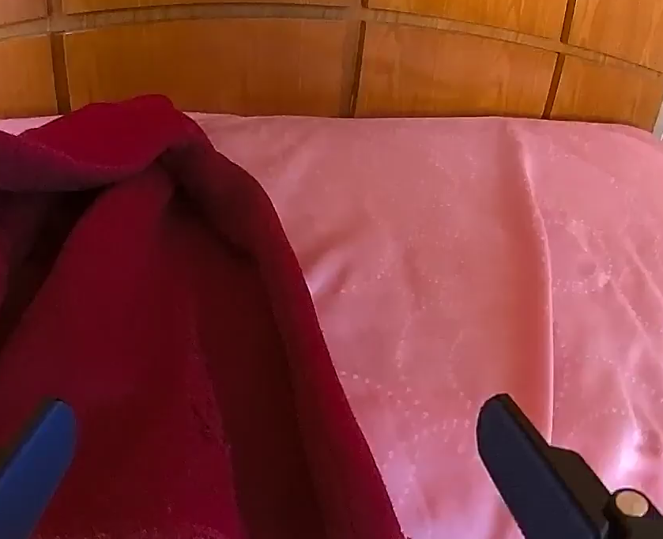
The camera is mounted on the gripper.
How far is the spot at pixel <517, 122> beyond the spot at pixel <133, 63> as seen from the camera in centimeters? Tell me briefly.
The spot at pixel <517, 122> is farther by 7.8 cm.
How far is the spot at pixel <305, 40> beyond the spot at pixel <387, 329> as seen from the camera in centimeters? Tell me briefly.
The spot at pixel <305, 40> is farther by 15.8 cm.
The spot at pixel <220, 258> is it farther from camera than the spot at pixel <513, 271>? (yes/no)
no
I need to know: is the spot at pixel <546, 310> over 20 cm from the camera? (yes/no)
yes
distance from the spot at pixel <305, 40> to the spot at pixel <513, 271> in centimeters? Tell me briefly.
About 28.5 cm, straight-line.
